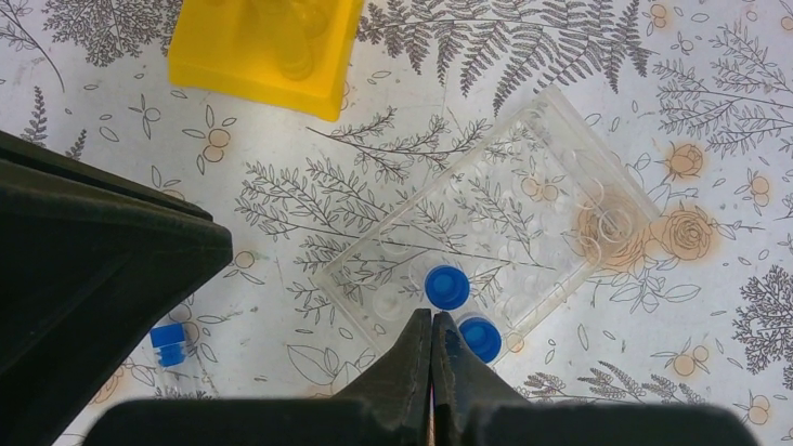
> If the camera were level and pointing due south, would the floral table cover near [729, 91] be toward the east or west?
west
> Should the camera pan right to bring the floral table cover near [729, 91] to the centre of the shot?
yes
